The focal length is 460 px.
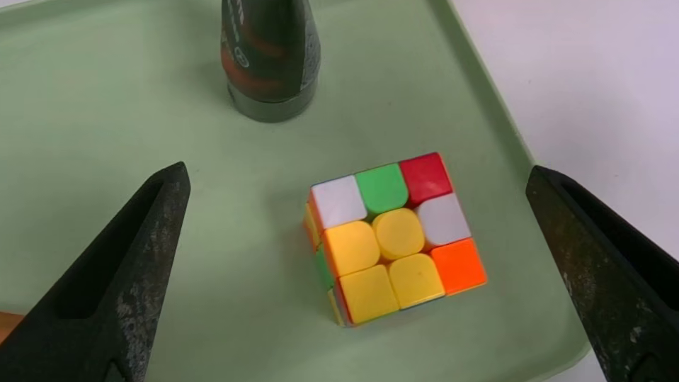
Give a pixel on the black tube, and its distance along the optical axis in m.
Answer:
(268, 40), 0.160 m

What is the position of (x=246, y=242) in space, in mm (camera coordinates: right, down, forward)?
(-46, 25, 224)

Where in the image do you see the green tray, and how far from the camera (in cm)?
(13, 110), 22.9 cm

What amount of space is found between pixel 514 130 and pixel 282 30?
149 mm

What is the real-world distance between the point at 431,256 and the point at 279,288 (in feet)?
0.26

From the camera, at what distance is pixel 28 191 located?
21.8cm

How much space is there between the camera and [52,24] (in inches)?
9.61

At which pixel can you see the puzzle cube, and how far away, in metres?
(394, 238), 0.177 metres

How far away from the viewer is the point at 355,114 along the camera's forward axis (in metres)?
0.25

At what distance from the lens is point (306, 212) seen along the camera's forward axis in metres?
0.21

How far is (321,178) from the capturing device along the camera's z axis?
0.24m

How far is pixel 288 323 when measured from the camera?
0.707ft

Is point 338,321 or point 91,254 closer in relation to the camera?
point 91,254

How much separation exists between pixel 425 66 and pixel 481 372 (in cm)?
16.6

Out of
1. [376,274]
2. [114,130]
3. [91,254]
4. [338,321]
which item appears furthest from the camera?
[114,130]

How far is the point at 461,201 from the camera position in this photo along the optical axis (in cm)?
24.4

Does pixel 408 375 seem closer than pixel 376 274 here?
No

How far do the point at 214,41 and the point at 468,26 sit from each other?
5.95 inches

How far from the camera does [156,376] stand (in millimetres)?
202

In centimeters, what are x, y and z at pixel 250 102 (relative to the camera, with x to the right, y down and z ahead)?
(-4.4, -4.3, 22.2)
